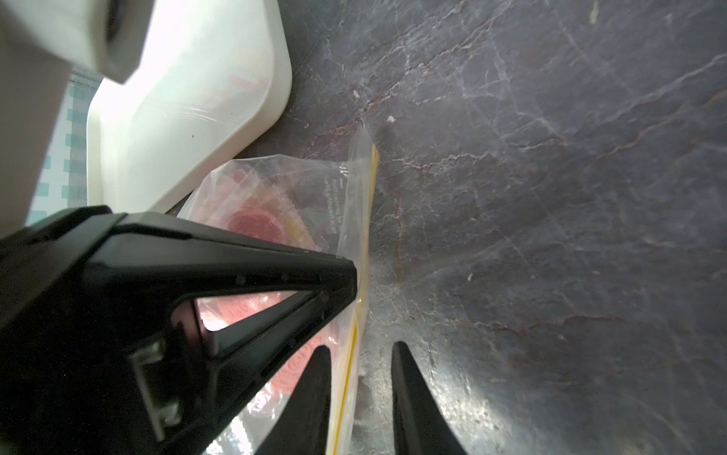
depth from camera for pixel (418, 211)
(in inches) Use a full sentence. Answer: In camera coordinates, pixel (418, 211) has a depth of 5.1 in.
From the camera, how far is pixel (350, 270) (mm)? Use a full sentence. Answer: Pixel (350, 270) is at a depth of 107 mm.
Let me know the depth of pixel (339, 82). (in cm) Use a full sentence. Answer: Looking through the camera, pixel (339, 82) is about 16.3 cm away.
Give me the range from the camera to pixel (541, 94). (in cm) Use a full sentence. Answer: The range from the camera to pixel (541, 94) is 10.5 cm.
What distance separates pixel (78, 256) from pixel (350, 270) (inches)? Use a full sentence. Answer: In the real scene, pixel (78, 256) and pixel (350, 270) are separated by 3.1 in, point to point.
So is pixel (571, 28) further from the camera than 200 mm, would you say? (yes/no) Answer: no
